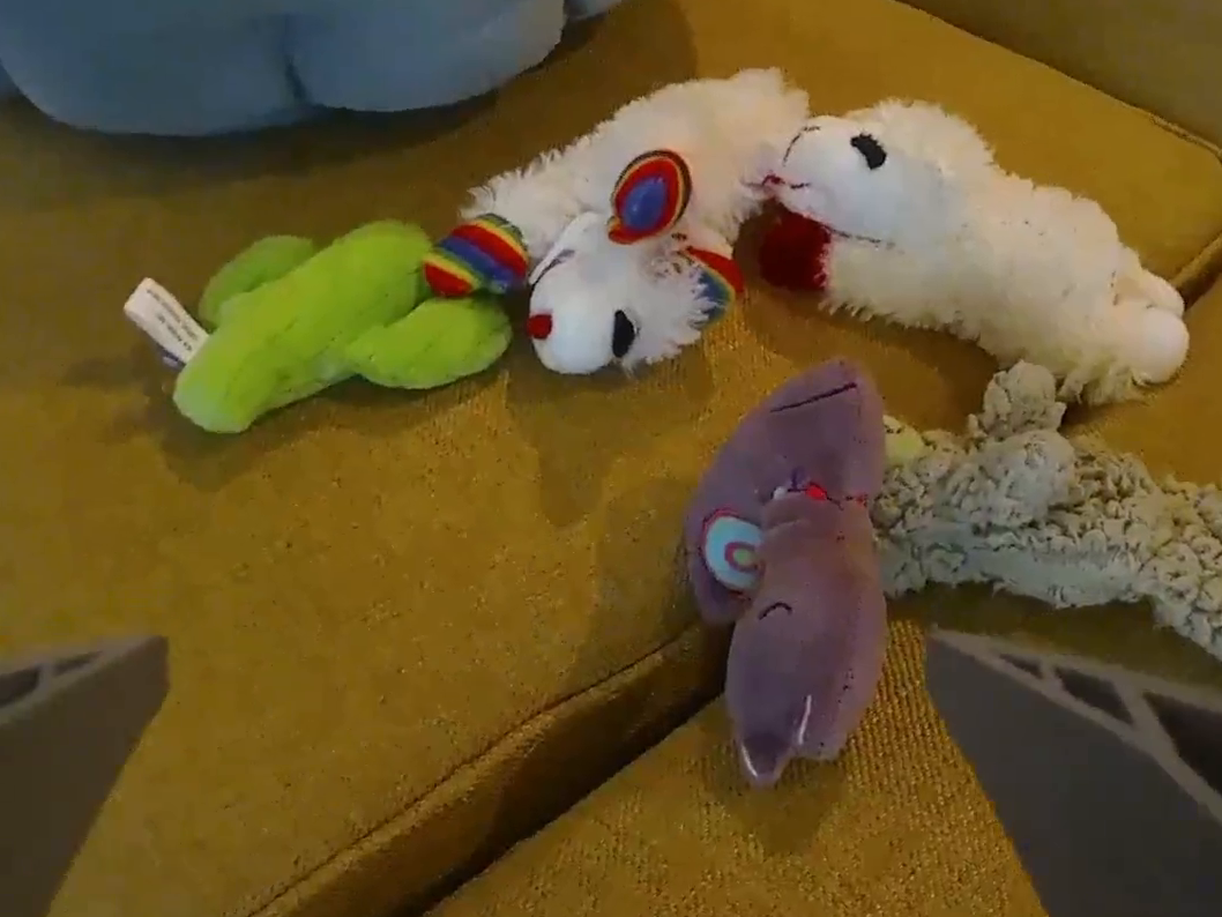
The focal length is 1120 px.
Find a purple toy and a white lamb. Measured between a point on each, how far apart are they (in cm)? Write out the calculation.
Purple toy: pixel (779, 537), depth ≈ 28.5 cm
White lamb: pixel (911, 226), depth ≈ 38.7 cm
Gap across the image ≈ 11.3 cm
Depth gap = 38.7 - 28.5 = 10.2 cm
Total distance = √(gap across the image² + depth gap²) = √(11.3² + 10.2²) = 15.2 cm
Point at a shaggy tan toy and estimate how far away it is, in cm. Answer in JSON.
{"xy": [1056, 521], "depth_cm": 29.4}
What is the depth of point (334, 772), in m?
0.294
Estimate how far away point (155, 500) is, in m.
0.333
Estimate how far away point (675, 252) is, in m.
0.357
